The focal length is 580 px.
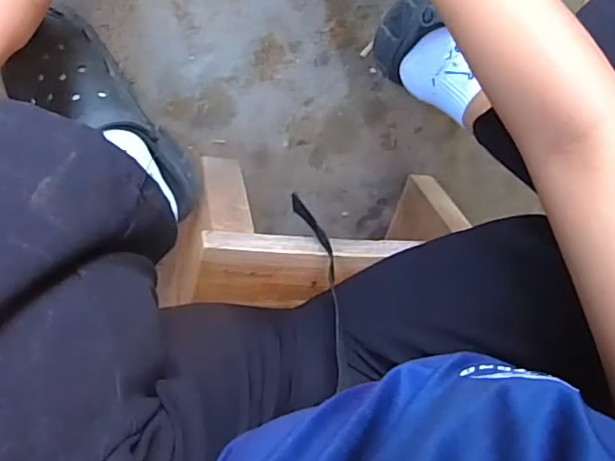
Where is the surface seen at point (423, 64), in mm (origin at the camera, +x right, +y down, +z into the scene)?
(117, -156, 539)

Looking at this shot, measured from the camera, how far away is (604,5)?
0.35 meters

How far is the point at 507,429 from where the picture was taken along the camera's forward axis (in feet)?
0.67

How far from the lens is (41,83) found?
0.47 metres

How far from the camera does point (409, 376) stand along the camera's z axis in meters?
0.27

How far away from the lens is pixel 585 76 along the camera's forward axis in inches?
10.98

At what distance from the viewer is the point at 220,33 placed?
21.35 inches

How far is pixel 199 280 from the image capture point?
52.3 centimetres

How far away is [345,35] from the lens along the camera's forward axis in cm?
58.2

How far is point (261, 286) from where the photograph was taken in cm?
54.5
